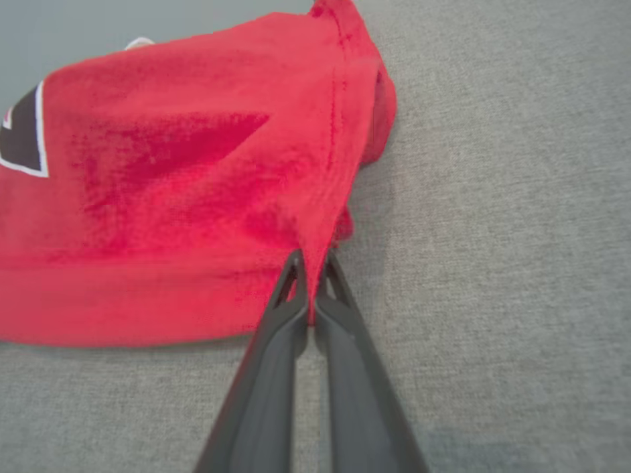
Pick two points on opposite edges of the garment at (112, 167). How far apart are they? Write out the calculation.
Actual span ≈ 12.0 cm
Endpoints: (83, 62), (161, 344)
Span in the image = √((161 - 83)² + (344 - 62)²) = 293 px
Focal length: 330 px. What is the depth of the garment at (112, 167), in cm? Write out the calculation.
Distance from the camera = focal length · actual span / span in the image = 330 · 12.0 / 293 = 13.5 cm
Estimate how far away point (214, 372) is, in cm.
13.5
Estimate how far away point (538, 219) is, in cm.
12.6
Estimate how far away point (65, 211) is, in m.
0.15
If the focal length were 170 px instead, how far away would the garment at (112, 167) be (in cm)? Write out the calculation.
Distance from the camera = focal length · actual span / span in the image = 170 · 12.0 / 293 = 7.0 cm
